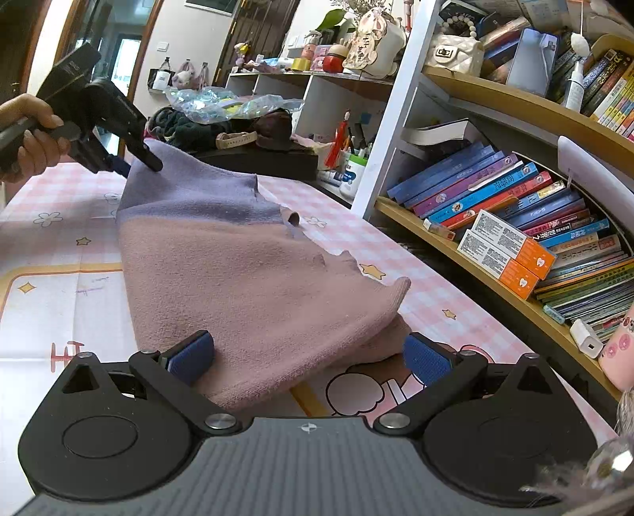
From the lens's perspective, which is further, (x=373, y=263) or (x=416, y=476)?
(x=373, y=263)

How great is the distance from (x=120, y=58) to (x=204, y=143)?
10.310 feet

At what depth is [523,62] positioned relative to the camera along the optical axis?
29.7 centimetres

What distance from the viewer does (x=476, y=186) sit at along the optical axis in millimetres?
447

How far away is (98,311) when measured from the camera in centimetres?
16.4

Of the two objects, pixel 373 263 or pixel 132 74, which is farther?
pixel 132 74

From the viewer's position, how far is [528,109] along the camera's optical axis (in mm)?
325

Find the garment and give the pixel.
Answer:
(238, 270)

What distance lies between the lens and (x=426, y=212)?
534 mm

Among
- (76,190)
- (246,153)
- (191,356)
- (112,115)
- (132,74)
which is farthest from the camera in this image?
(132,74)

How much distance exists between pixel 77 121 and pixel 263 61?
3.139 ft

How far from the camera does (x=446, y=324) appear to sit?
0.978 feet

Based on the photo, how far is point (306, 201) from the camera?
548 mm

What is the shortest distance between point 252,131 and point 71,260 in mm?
566

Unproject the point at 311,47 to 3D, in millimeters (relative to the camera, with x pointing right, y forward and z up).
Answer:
(15, 772, 701)

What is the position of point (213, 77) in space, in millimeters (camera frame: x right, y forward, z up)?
(-826, 2153, 1652)

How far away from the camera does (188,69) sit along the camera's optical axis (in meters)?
2.00

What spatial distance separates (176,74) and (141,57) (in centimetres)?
38.1
